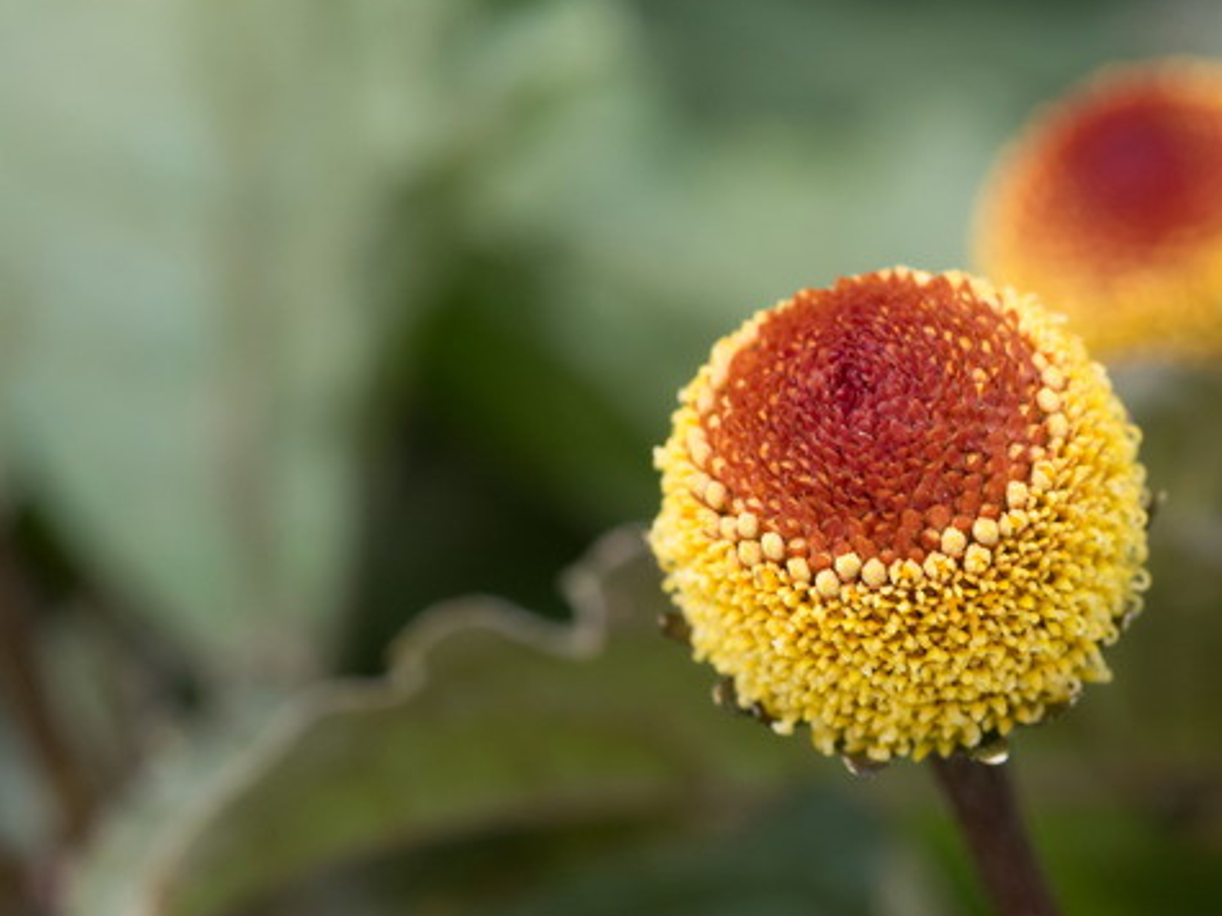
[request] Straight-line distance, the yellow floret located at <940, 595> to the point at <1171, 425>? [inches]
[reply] 2.2 in
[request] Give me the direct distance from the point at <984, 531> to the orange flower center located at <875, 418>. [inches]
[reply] 0.2 in
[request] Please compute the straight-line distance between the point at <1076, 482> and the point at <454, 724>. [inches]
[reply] 1.9 in
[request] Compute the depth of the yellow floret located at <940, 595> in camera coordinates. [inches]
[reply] 4.5 in
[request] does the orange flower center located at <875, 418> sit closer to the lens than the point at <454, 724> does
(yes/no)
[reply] yes
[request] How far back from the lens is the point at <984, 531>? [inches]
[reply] 4.5 in
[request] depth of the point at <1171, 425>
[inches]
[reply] 6.6 in
